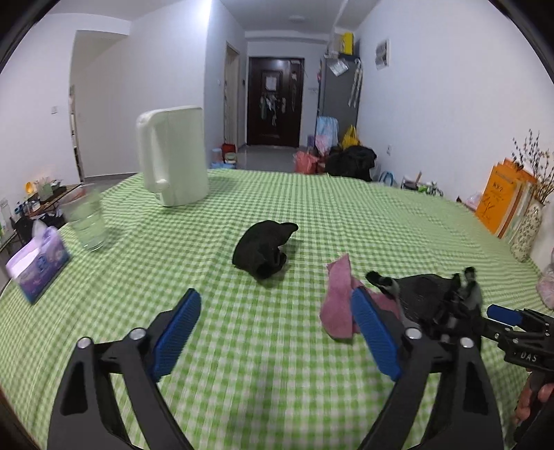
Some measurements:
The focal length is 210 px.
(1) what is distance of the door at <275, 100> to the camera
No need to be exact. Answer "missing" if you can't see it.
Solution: Around 3985mm.
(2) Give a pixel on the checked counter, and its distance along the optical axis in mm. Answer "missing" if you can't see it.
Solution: <277, 346>, 195mm
